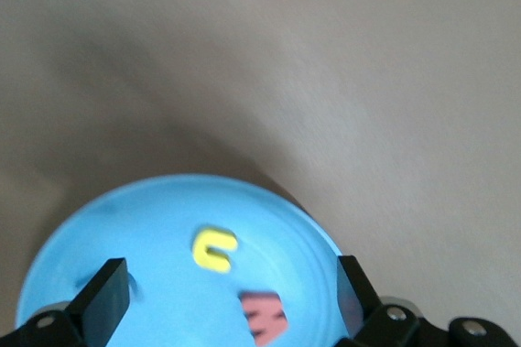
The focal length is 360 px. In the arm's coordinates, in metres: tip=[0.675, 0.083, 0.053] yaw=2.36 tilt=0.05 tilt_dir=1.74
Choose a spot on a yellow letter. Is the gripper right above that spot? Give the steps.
Yellow letter: pixel (201, 249)
Going straight down, the gripper lands at: (234, 221)
Gap right in the picture ≈ -0.020 m
Gap up in the picture ≈ -0.017 m
Picture right, in the arm's axes = (cos(yaw), sin(yaw)) = (cos(2.36), sin(2.36)) = (-0.710, 0.704)
Picture up, in the arm's axes = (-sin(yaw), cos(yaw)) = (-0.704, -0.710)
Move = gap right × picture right + gap up × picture up = -0.020 × (-0.710, 0.704) + (-0.017) × (-0.704, -0.710) = (0.026, -0.002) m
Goal = tip + move = (0.675, 0.083) + (0.026, -0.002) = (0.701, 0.081) m
Length of the move = √(0.026² + (-0.002)²) = 0.026 m
Lined up (within 0.02 m)? 0.026 ≥ 0.02, so no
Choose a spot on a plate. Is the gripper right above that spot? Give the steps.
Plate: pixel (100, 232)
Going straight down, the gripper lands at: (234, 221)
Gap right in the picture ≈ -0.076 m
Gap up in the picture ≈ -0.001 m
Picture right, in the arm's axes = (cos(yaw), sin(yaw)) = (cos(2.36), sin(2.36)) = (-0.710, 0.704)
Picture up, in the arm's axes = (-sin(yaw), cos(yaw)) = (-0.704, -0.710)
Move = gap right × picture right + gap up × picture up = -0.076 × (-0.710, 0.704) + (-0.001) × (-0.704, -0.710) = (0.055, -0.053) m
Goal = tip + move = (0.675, 0.083) + (0.055, -0.053) = (0.730, 0.030) m
Length of the move = √(0.055² + (-0.053)²) = 0.076 m
Lined up (within 0.02 m)? 0.076 ≥ 0.02, so no
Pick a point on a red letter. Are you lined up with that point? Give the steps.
Red letter: pixel (264, 316)
Going straight down, the gripper lands at: (234, 221)
Gap right in the picture ≈ 0.017 m
Gap up in the picture ≈ -0.065 m
Picture right, in the arm's axes = (cos(yaw), sin(yaw)) = (cos(2.36), sin(2.36)) = (-0.710, 0.704)
Picture up, in the arm's axes = (-sin(yaw), cos(yaw)) = (-0.704, -0.710)
Move = gap right × picture right + gap up × picture up = 0.017 × (-0.710, 0.704) + (-0.065) × (-0.704, -0.710) = (0.034, 0.058) m
Goal = tip + move = (0.675, 0.083) + (0.034, 0.058) = (0.709, 0.141) m
Length of the move = √(0.034² + 0.058²) = 0.067 m
Lined up (within 0.02 m)? 0.067 ≥ 0.02, so no
